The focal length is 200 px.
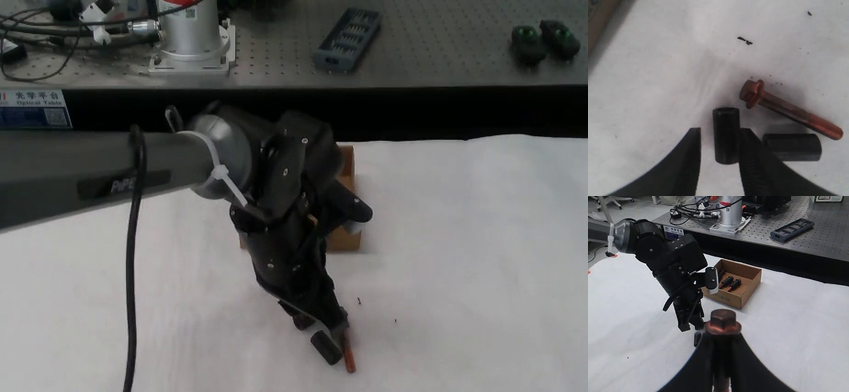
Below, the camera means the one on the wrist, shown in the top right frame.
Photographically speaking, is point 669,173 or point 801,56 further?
point 801,56

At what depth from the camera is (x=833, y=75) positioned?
0.140 meters

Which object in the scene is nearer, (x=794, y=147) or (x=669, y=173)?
(x=669, y=173)

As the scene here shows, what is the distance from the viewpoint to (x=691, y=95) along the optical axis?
0.456 feet

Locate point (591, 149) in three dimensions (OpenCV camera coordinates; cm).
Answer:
(-8.8, 4.2, 14.0)

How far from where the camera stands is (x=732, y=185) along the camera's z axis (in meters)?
0.145

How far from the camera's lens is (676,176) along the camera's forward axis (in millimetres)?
70

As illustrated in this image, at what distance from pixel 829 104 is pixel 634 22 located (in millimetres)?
144

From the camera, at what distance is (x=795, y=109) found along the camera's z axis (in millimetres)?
129

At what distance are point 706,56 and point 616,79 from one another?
0.063m

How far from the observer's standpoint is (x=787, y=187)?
63mm

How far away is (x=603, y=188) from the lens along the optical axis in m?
0.142

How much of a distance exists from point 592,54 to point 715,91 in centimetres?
8.5

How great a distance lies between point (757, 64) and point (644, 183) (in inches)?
3.95

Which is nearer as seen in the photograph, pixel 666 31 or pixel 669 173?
pixel 669 173

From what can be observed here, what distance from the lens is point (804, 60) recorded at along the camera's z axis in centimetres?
13.9

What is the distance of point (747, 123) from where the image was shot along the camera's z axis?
141mm

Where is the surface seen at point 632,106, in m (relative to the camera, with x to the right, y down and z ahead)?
(-0.059, 0.012, 0.138)

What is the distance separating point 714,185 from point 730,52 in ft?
0.310

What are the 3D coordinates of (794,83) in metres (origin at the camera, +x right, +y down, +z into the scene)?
(0.053, -0.004, 0.140)

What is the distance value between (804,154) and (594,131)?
14.1 centimetres
